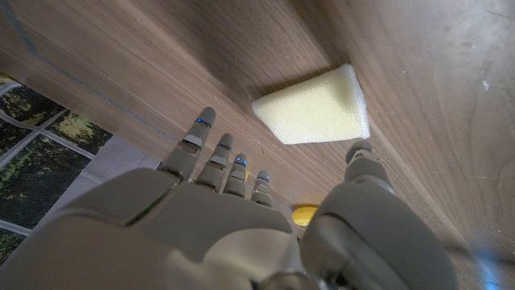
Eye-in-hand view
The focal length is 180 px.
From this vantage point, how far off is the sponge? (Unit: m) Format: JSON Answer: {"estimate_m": 0.173}
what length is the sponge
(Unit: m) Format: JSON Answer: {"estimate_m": 0.100}
